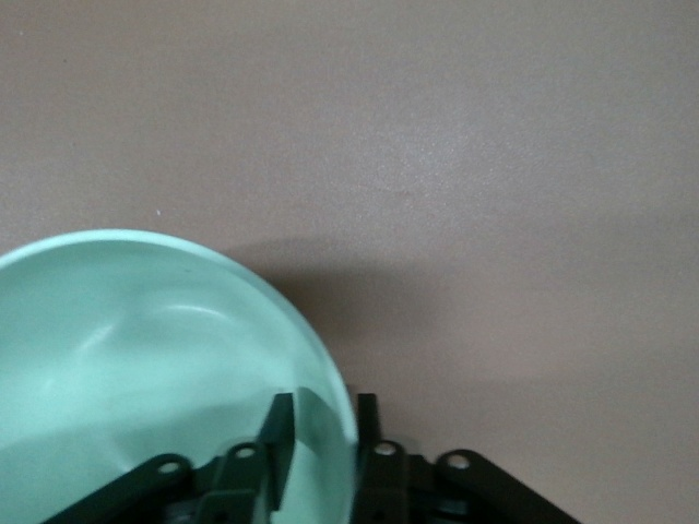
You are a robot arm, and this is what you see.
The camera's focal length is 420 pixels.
how far pixel 239,64 from pixel 202,120
[cm]
2.5
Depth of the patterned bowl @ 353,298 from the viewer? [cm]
Not in frame.
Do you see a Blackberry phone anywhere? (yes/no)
No.
